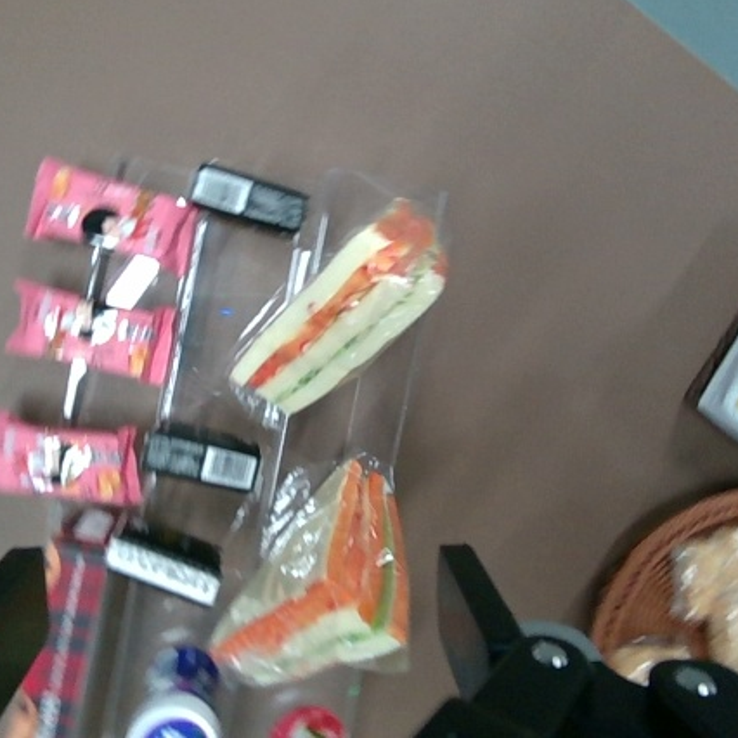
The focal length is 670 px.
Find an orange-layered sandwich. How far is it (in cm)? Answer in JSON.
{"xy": [328, 579], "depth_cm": 32.4}
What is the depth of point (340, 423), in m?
0.572
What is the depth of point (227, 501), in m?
0.564
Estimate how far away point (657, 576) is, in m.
0.561
